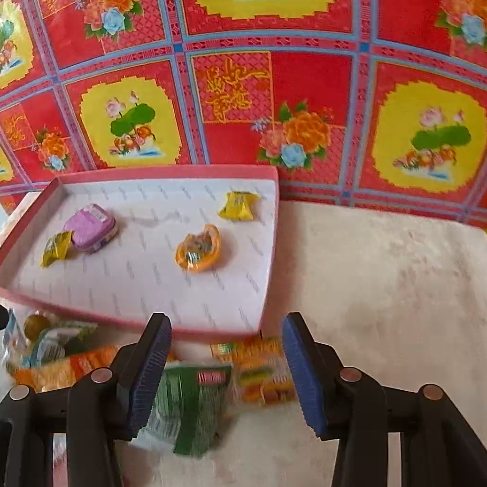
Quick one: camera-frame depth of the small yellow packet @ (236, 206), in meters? Roughly 0.253 meters.
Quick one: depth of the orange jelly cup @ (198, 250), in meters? Roughly 0.224 meters.
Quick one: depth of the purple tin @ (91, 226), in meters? Roughly 0.258 meters.
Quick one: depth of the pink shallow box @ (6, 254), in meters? Roughly 0.246 meters.
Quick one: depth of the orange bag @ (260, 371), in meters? Roughly 0.153 meters.
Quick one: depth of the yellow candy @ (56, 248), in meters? Roughly 0.242 meters.
